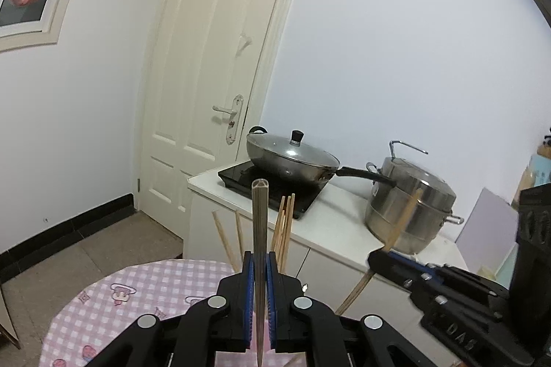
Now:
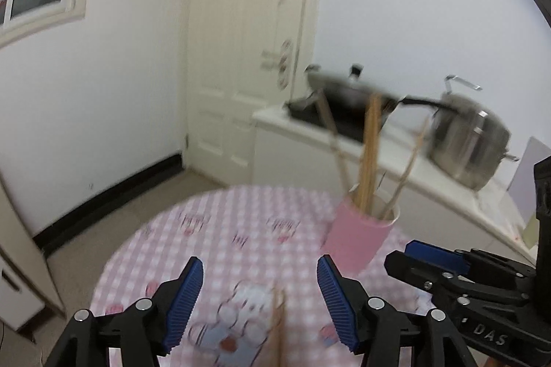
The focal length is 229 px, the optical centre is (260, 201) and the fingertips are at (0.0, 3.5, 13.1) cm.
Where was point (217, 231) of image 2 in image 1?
[141, 304]
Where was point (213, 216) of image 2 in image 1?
[139, 289]
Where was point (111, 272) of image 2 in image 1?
[55, 330]
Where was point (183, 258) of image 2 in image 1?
[111, 327]
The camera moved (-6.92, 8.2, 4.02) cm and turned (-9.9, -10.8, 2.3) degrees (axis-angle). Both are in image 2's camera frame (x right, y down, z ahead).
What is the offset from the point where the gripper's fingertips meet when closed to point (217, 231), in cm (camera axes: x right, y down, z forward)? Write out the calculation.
Match in image 1: (141, 304)
Lens distortion: too large to triangulate
Depth ≈ 35.8 cm
Right of the camera = (x − centre x) × depth / focal length = (217 − 260) × 35.8 / 229 = -6.7 cm
Down from the camera = (y − centre y) × depth / focal length = (231 − 201) × 35.8 / 229 = 4.7 cm
Offset = (right, down, depth) − fingertips = (-6.7, 4.7, 35.8) − (0.0, 3.5, 13.1) = (-6.7, 1.2, 22.7) cm
Between the fingers? no
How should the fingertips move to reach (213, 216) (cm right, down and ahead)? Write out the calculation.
Match in image 1: (139, 289)
Lens distortion: too large to triangulate
Depth ≈ 38.5 cm
Right of the camera ≈ -8.0 cm
Down from the camera ≈ 2.4 cm
Offset = (right, down, depth) − fingertips = (-8.0, 2.4, 38.5) − (0.0, 3.5, 13.1) = (-8.0, -1.1, 25.4) cm
Between the fingers? no
